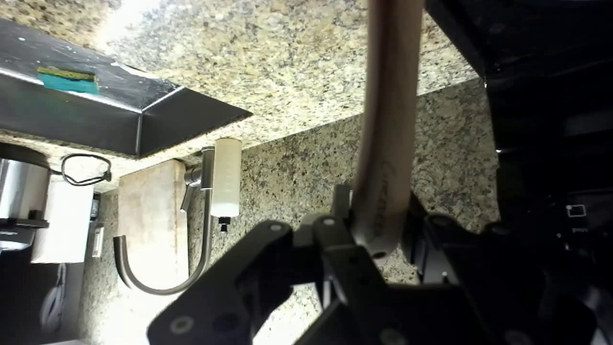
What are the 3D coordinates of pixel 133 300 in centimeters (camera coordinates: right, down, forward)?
(-57.6, 41.7, 115.4)

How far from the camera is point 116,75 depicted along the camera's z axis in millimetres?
855

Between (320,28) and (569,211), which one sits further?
(320,28)

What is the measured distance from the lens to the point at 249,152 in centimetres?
88.3

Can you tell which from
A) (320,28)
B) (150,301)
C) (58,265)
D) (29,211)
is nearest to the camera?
(320,28)

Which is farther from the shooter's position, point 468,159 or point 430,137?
point 430,137

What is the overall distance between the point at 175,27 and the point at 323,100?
0.28 meters

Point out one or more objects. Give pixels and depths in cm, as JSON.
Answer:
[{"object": "spoon", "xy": [390, 95], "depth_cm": 13.4}]

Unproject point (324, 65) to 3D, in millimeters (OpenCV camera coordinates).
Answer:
(23, -156, 508)

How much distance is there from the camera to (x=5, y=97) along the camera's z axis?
83.1cm

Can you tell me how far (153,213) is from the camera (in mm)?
1027

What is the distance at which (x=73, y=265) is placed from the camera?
1.58 meters

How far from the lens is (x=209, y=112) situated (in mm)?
809

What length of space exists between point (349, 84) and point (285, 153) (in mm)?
275

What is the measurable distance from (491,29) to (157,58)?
416mm

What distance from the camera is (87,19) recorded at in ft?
1.34

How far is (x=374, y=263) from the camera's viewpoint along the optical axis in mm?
95

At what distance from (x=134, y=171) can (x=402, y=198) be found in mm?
1169
